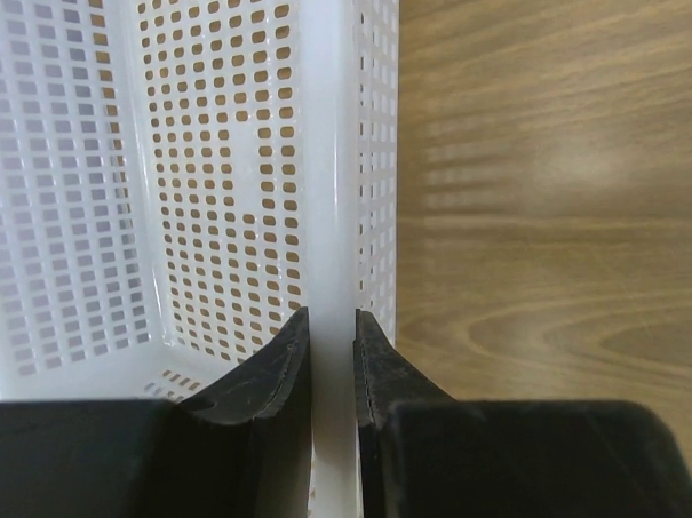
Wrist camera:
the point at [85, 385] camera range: 269 mm
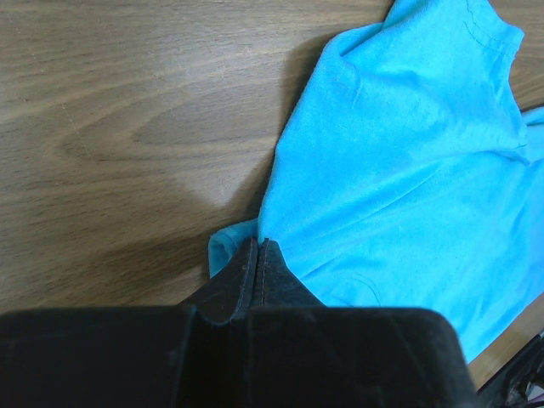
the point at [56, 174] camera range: 111 mm
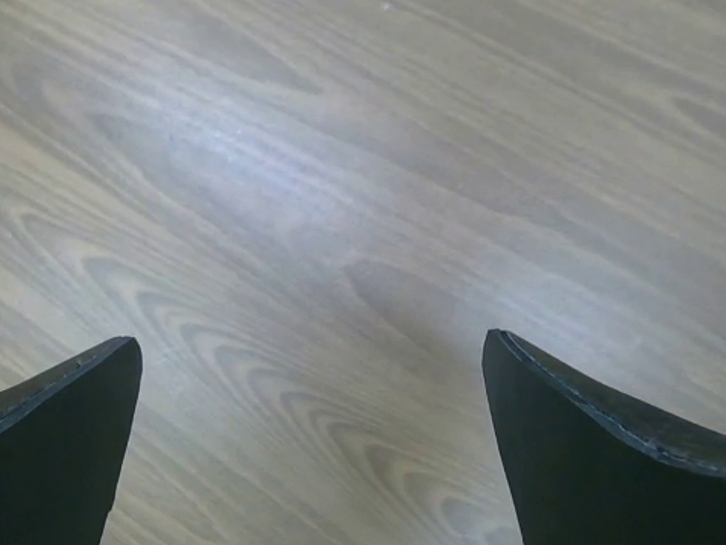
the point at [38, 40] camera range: 318 mm
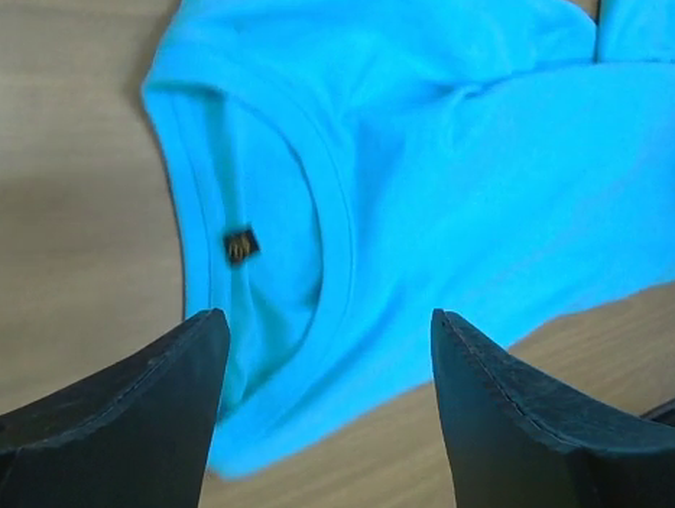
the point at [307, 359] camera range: 304 mm
